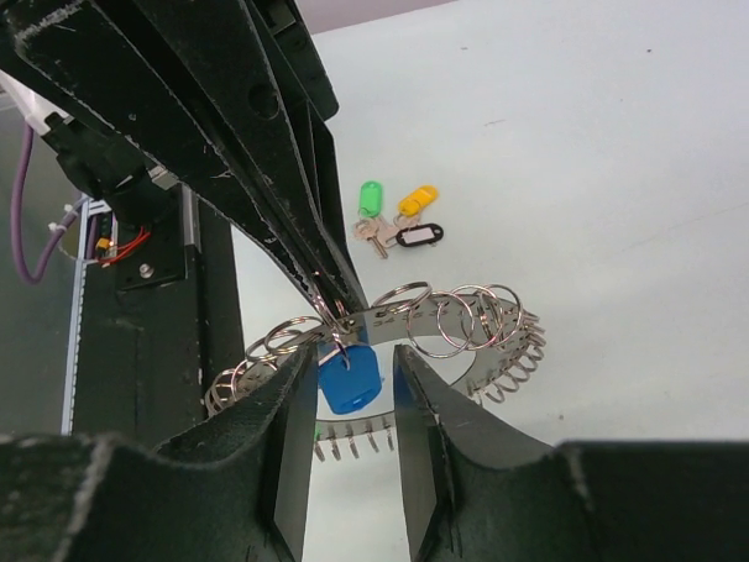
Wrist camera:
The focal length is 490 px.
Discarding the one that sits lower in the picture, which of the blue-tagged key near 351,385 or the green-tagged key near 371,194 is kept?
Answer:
The green-tagged key.
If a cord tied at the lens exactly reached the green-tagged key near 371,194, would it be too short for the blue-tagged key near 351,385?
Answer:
No.
